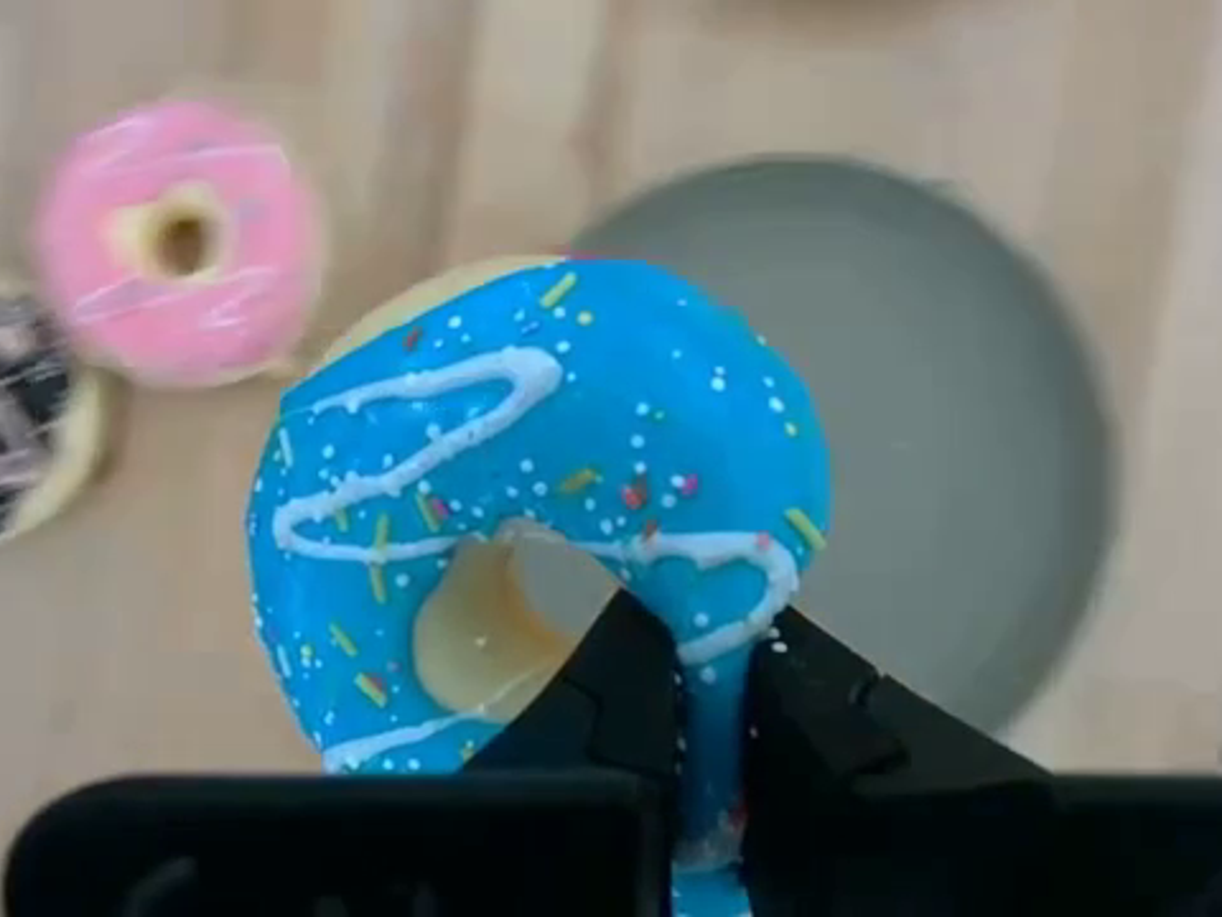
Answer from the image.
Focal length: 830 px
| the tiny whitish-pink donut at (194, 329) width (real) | 7.6 cm. |
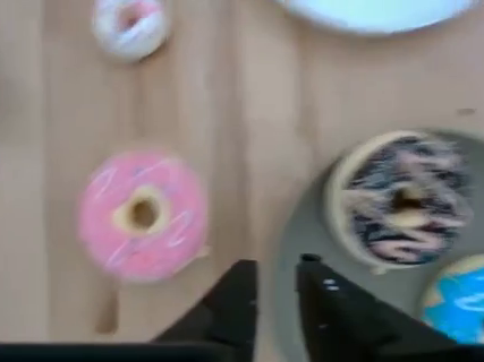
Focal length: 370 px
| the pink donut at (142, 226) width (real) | 7.6 cm. |
